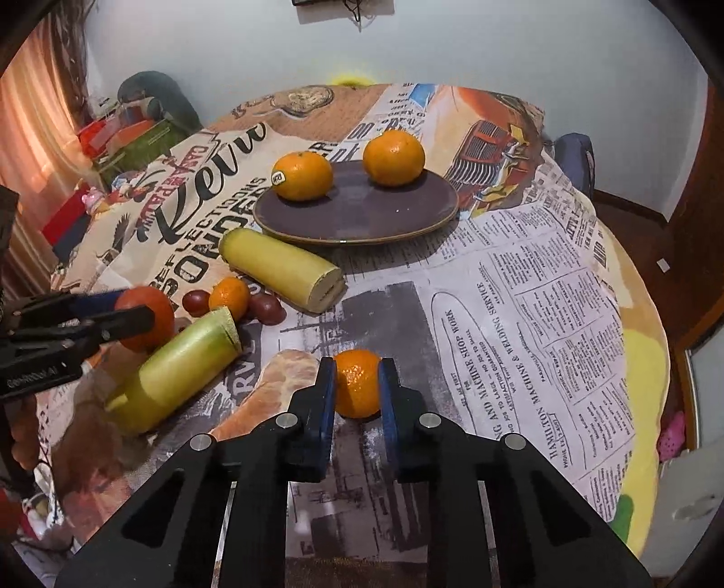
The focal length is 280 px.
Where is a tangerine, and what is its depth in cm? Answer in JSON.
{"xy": [357, 382], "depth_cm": 13.0}
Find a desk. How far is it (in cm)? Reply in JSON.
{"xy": [520, 294], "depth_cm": 18.2}
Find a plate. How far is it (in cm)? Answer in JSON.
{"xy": [385, 217], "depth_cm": 24.7}
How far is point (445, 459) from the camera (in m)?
0.06
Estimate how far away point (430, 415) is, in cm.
7.8
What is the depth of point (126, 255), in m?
0.26
